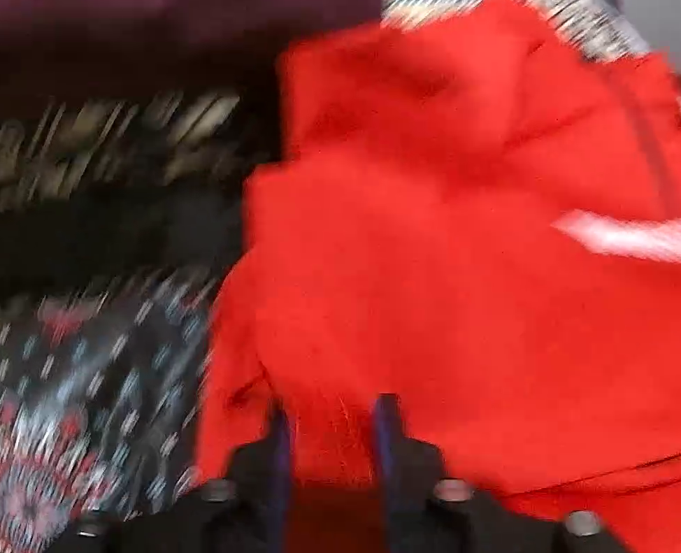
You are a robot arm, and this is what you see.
Prompt: What is the depth value of the spot at pixel (x=67, y=19)? Use cm. Roughly is fine.
Response: 10 centimetres.

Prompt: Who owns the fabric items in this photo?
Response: Can't tell from the photo.

Prompt: Need to know if the surface at (x=611, y=464) is further from the camera than the black patterned cloth at pixel (x=40, y=409). True or false?
Response: False.

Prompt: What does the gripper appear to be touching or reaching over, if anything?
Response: The gripper's fingers are at the lower edge of the red cloth, though the blur makes it unclear whether they are gripping it.

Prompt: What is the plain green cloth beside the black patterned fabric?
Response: The plain cloth beside the black patterned fabric is red, not green, and it looks like a folded garment or piece of fabric.

Prompt: Could you estimate how far the surface at (x=58, y=439) is from the camera? Use cm. Roughly is fine.
Response: 16 centimetres.

